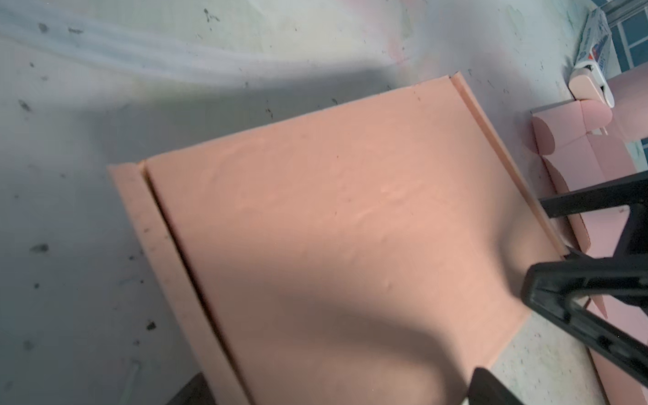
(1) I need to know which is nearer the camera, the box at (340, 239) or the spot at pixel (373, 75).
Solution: the box at (340, 239)
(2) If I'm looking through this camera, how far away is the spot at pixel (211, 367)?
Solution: 2.8 in
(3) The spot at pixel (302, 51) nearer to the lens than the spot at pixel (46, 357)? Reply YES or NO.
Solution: NO
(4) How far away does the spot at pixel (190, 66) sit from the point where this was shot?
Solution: 5.6 in
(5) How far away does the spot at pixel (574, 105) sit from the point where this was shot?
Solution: 14.4 in
